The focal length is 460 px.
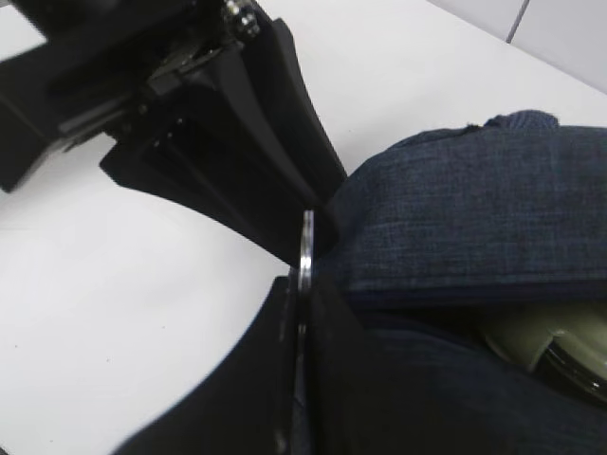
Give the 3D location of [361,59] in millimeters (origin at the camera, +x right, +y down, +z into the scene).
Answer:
(66, -177, 547)

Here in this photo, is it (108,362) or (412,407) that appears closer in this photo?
(412,407)

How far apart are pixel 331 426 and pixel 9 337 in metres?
0.338

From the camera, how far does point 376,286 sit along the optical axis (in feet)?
0.535

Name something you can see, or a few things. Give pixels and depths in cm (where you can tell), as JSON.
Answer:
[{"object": "white table", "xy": [143, 314], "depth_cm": 33.9}, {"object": "lunch box", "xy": [541, 342]}]

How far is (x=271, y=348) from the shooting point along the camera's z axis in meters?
0.084

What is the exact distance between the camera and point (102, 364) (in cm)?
31.5

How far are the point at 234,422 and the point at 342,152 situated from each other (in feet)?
1.306

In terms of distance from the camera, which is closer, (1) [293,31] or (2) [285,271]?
(2) [285,271]

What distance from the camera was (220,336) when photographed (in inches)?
12.99

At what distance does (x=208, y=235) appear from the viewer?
1.262 ft

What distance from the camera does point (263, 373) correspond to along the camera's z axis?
0.076 m

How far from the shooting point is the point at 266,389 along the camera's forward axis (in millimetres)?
72

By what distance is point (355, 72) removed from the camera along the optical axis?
53.1 cm

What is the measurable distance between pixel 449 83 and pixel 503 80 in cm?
6.3

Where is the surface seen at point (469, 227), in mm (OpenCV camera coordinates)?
(57, 6, 164)

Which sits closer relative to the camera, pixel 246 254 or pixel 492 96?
pixel 246 254

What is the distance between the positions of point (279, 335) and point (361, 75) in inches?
18.82
